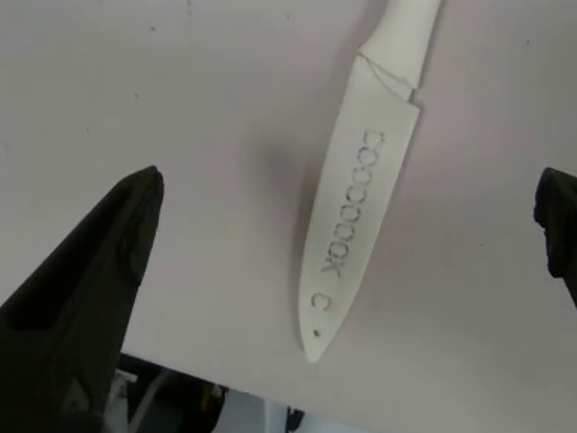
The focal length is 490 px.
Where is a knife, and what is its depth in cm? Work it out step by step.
Location: (378, 113)
Edges: (335, 128), (407, 149)
Size in the image = sqrt((407 - 335)^2 + (149 - 128)^2) = 75 px
Actual size ≈ 2.4 cm
Distance from the camera = focal length * actual size / size in the image = 490 * 2.4 / 75 = 15.7 cm
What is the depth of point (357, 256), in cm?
17.1
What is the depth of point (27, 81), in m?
0.176
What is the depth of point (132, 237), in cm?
10.3
